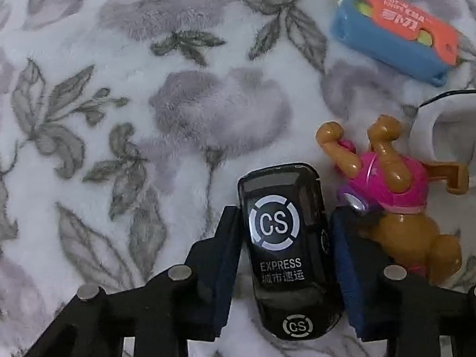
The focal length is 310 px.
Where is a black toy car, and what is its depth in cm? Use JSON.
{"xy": [297, 291], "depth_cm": 9.5}
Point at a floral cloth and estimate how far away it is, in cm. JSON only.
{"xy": [113, 40], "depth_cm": 14.1}
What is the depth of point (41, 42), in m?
0.134
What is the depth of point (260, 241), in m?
0.101
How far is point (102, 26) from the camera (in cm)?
14.2
